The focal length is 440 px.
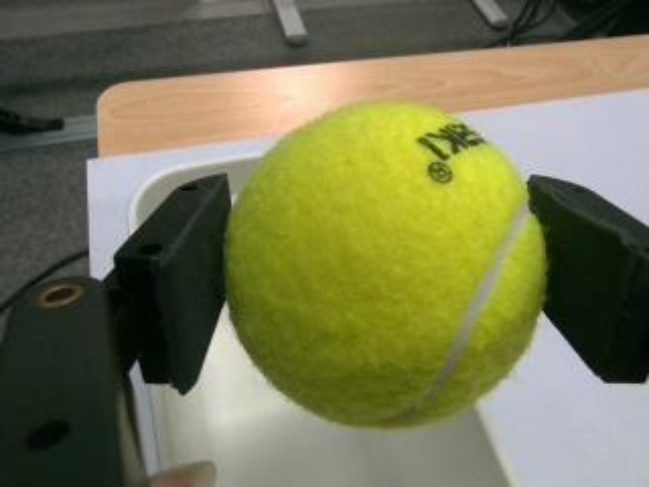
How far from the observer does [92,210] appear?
0.907 feet

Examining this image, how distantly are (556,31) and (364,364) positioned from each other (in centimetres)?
205.8

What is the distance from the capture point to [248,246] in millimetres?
90

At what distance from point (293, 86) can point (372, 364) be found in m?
0.34

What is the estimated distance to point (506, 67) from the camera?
42.3 cm

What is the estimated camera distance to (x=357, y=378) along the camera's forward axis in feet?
0.26

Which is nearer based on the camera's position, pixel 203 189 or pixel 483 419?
pixel 203 189

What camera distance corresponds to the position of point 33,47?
133.2 cm

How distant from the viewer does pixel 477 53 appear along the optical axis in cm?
43.1

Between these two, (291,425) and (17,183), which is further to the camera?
(17,183)

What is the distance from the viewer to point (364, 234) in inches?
3.00

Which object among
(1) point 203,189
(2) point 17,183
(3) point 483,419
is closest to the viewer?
(1) point 203,189

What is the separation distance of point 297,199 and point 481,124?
304mm

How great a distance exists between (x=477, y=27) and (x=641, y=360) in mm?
1878

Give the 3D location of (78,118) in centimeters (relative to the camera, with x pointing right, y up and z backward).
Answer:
(-64.6, 32.8, -118.0)

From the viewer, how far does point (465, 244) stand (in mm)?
76

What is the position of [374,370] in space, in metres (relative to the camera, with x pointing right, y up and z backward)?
(0.009, -0.023, -0.079)

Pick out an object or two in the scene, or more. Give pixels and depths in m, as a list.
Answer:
- ball [380, 260]: 0.075 m
